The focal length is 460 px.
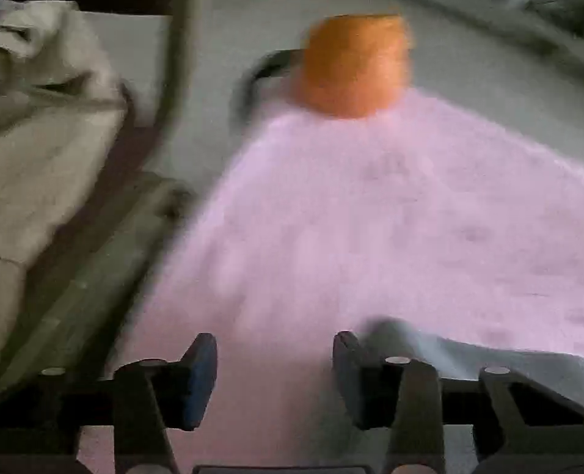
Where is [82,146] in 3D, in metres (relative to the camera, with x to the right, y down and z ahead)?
(-0.118, -0.051, 0.234)

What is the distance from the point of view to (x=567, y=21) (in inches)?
71.95

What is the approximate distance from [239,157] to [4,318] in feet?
0.71

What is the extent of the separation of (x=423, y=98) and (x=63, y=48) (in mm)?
373

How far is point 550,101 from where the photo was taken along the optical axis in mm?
1605

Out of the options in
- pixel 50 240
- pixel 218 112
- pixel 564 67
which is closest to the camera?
pixel 50 240

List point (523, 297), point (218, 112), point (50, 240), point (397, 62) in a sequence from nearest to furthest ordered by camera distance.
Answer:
point (50, 240)
point (523, 297)
point (397, 62)
point (218, 112)

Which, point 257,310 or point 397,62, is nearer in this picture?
point 257,310

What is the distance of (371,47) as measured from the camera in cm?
35.5

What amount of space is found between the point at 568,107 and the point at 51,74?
77.68 inches

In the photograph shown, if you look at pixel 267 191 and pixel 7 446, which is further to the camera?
pixel 267 191

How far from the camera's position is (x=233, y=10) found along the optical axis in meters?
1.50

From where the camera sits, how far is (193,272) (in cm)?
27.0

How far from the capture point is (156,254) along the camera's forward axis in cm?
28.4

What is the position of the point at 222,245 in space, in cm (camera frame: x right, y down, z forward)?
(-4.4, 0.5, 28.8)

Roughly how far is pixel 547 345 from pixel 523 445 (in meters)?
0.27

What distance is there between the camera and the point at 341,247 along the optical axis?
307 millimetres

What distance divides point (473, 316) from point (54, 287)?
0.868 ft

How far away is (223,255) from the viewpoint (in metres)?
0.28

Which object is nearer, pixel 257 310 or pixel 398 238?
pixel 257 310

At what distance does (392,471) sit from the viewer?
0.205 feet

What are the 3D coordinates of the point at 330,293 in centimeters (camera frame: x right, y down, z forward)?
(2.4, 3.5, 28.1)

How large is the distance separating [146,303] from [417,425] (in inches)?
7.96
